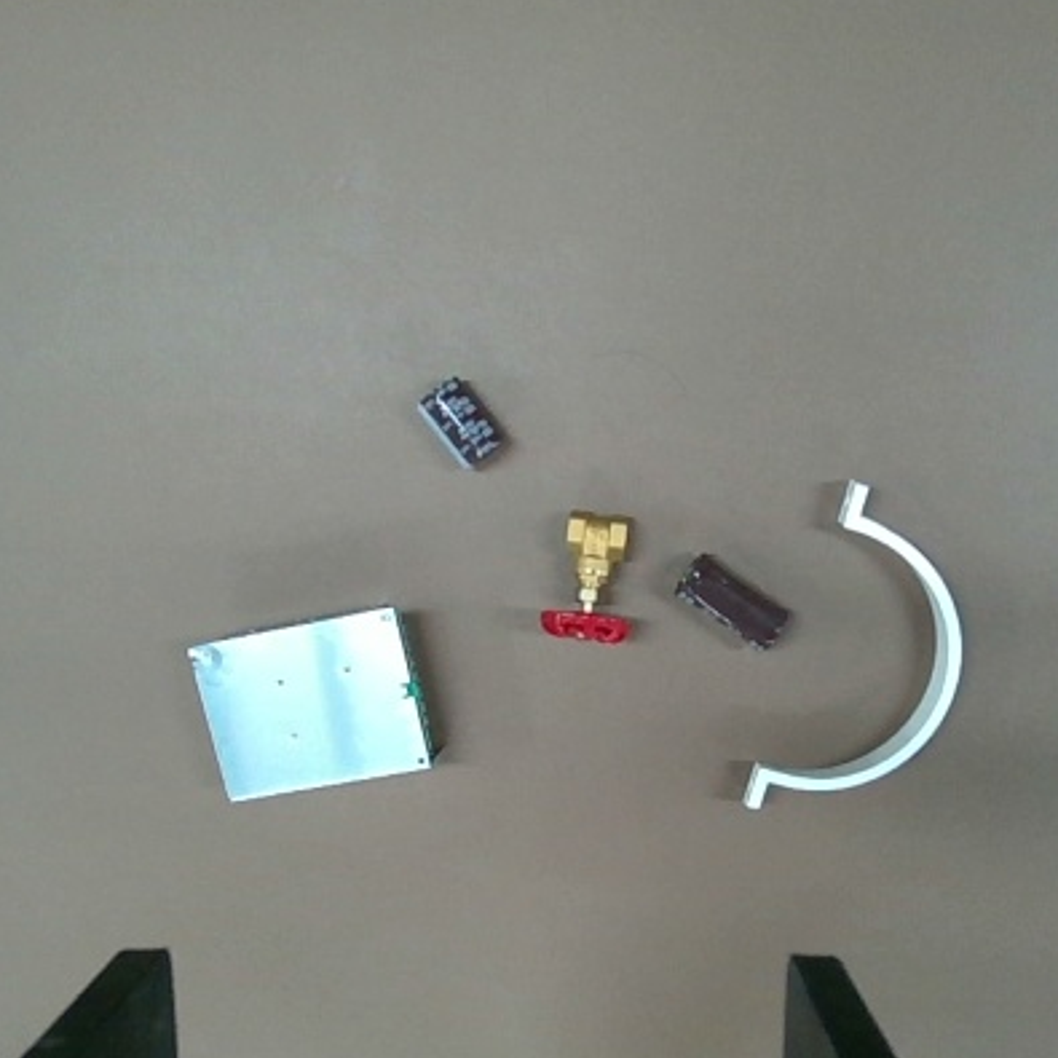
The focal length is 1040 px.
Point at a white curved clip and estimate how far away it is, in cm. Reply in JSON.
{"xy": [925, 716], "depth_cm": 59.5}
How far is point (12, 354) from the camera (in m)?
0.64
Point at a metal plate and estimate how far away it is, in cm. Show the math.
Position in the image: (312, 703)
Edges: (210, 726), (420, 684)
Apparent size = sqrt((420 - 210)^2 + (726 - 684)^2) = 214 px
True size ≈ 13.2 cm
Depth = focal length * true size / apparent size = 1040 * 13.2 / 214 = 64.1 cm
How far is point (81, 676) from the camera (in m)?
0.67
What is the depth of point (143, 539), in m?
0.65
